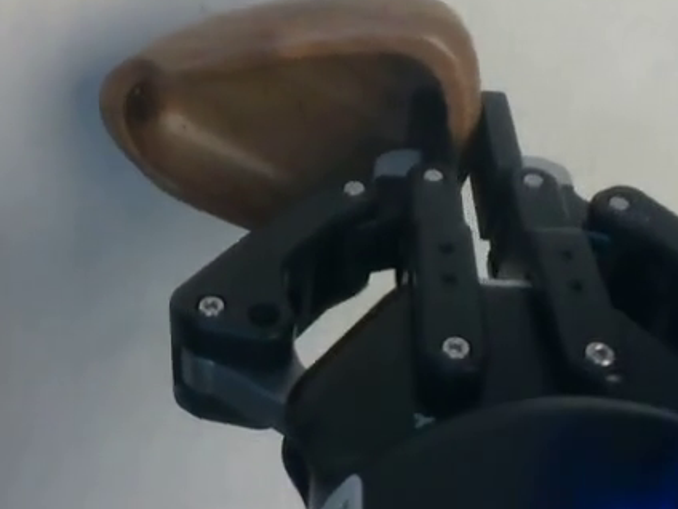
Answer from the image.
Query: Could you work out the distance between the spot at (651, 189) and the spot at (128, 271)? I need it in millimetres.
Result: 203 millimetres
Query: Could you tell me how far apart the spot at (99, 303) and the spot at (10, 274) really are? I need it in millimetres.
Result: 31 millimetres
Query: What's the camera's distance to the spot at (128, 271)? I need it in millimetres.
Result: 321 millimetres
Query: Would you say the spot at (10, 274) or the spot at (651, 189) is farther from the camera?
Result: the spot at (651, 189)
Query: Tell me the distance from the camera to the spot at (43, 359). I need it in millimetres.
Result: 327 millimetres
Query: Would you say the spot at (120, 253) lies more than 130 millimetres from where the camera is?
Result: yep
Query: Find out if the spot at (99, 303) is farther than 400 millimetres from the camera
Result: nope
